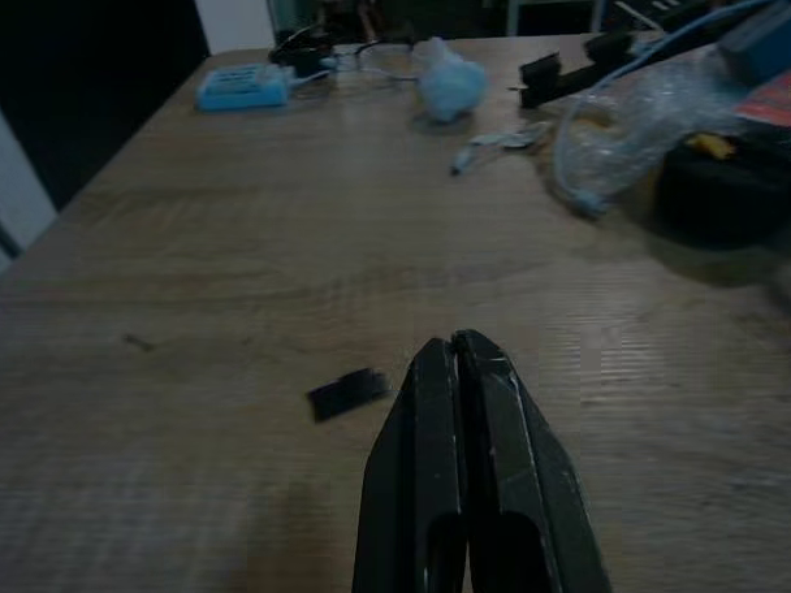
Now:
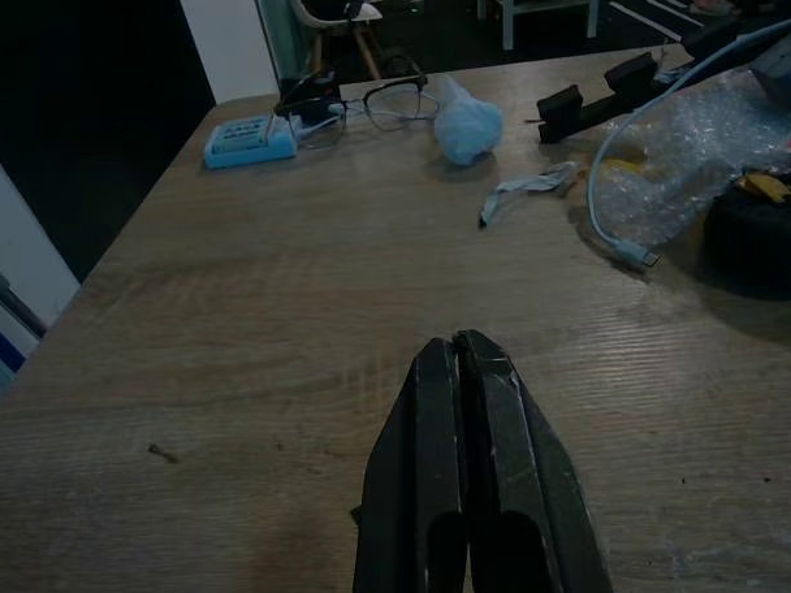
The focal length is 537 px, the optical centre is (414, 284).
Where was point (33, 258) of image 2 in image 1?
[20, 195]
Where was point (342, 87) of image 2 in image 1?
[337, 46]
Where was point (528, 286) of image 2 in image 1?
[491, 225]
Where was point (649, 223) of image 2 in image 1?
[606, 174]
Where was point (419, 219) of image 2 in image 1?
[398, 164]
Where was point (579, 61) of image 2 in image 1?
[567, 39]
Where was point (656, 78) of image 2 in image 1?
[629, 52]
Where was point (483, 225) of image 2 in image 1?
[456, 173]
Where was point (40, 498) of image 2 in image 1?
[23, 372]
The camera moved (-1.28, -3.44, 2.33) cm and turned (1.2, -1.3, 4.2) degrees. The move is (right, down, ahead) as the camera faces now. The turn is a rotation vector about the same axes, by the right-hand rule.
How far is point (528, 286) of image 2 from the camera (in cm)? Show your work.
In image 1: (491, 225)
Lens distortion: small
Without the rotation = (491, 225) rotated by (-1.2, 1.3, -4.2) degrees = (499, 230)
Disparity in y = 230 - 286 = -56 px
Pixels from centre = 230 - 284 = -54 px
Depth = (focal length * move down - pixels from centre * move ahead) / disparity = (537 * (-3.44) - (-54) * 2.33) / (-56) = (-1847.28 - (-125.82)) / (-56) = -1721.46 / (-56) = 30.7 cm
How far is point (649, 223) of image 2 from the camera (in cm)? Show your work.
In image 1: (606, 174)
Lens distortion: small
Without the rotation = (606, 174) rotated by (-1.2, 1.3, -4.2) degrees = (611, 171)
Disparity in y = 171 - 223 = -52 px
Pixels from centre = 171 - 284 = -113 px
Depth = (focal length * move down - pixels from centre * move ahead) / disparity = (537 * (-3.44) - (-113) * 2.33) / (-52) = (-1847.28 - (-263.29)) / (-52) = -1583.99 / (-52) = 30.5 cm
